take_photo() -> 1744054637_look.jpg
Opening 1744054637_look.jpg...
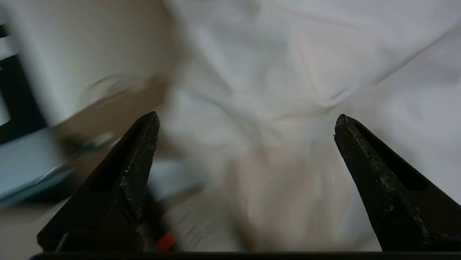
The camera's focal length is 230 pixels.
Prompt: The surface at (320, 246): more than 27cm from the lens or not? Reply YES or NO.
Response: NO.

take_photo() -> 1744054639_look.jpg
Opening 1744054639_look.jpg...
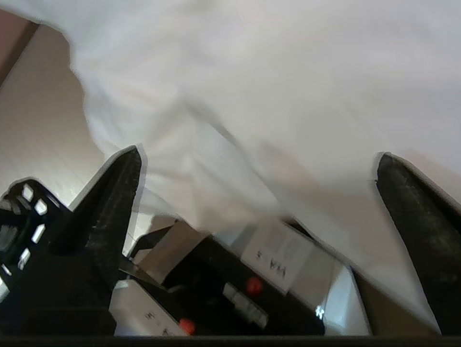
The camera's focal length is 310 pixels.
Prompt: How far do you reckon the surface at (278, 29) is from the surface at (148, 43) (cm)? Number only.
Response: 10.8

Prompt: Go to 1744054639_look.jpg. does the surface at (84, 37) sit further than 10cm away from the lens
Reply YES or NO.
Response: YES.

